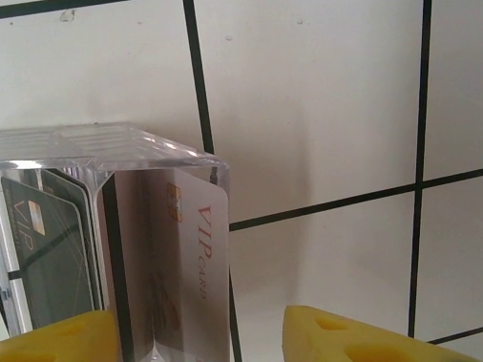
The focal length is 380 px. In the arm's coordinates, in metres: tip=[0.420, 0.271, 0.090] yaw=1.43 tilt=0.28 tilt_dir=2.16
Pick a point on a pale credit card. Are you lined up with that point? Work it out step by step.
Pale credit card: pixel (183, 262)
Spot straight below the gripper: (180, 277)
Error right in the picture ≈ 0.001 m
Error up in the picture ≈ 0.004 m
Picture right, in the arm's axes = (cos(yaw), sin(yaw)) = (cos(1.43), sin(1.43)) = (0.140, 0.990)
Picture up, in the arm's axes = (-sin(yaw), cos(yaw)) = (-0.990, 0.140)
Move = error right × picture right + error up × picture up = 0.001 × (0.140, 0.990) + 0.004 × (-0.990, 0.140) = (-0.004, 0.002) m
Goal = tip + move = (0.420, 0.271) + (-0.004, 0.002) = (0.416, 0.273) m
Distance to move = √((-0.004)² + 0.002²) = 0.004 m
Lined up (within 0.02 m)? 0.004 < 0.02, so yes
